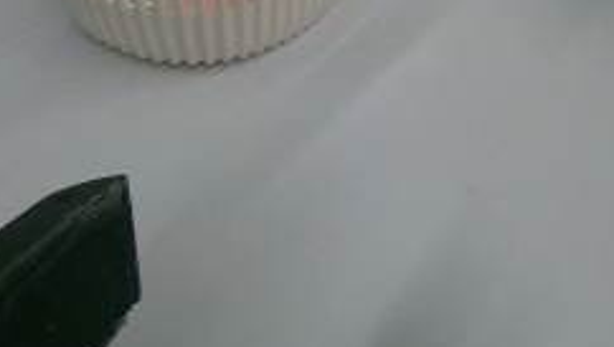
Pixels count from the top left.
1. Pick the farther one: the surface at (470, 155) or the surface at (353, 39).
surface at (353, 39)
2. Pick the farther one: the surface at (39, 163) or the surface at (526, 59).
surface at (526, 59)
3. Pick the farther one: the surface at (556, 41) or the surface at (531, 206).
surface at (556, 41)
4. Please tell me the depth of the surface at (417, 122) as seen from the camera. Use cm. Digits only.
23.5
